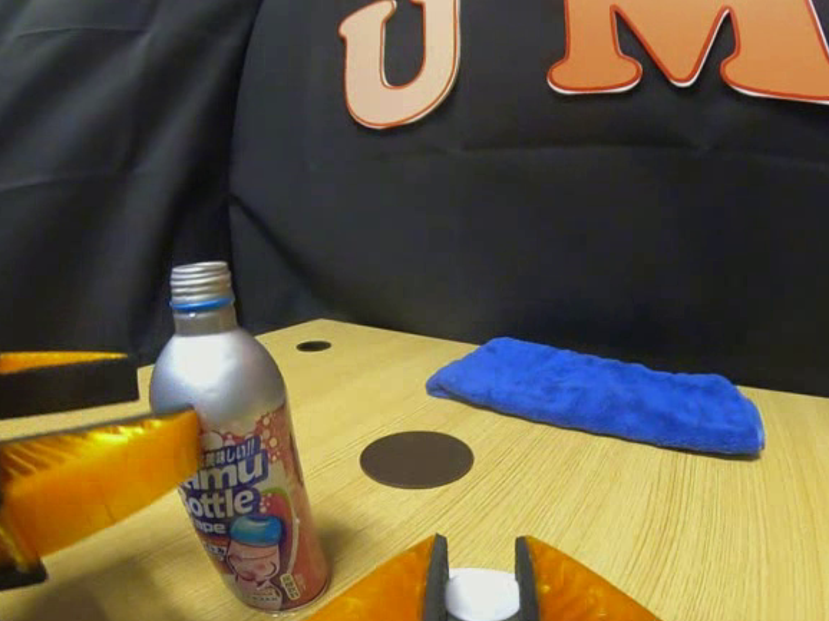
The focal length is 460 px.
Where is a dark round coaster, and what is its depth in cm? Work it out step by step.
Location: (418, 459)
Edges: (360, 459), (472, 459)
Size in the image = 472 - 360 = 112 px
Actual size ~ 9.7 cm
Depth = focal length * actual size / size in the image = 460 * 9.7 / 112 = 39.8 cm
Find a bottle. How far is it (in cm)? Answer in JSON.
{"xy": [214, 370], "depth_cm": 15.8}
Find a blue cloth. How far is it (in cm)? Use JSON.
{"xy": [545, 385], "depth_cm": 50.9}
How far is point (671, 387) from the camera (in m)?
0.476
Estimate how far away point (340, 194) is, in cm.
76.5
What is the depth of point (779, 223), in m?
0.397
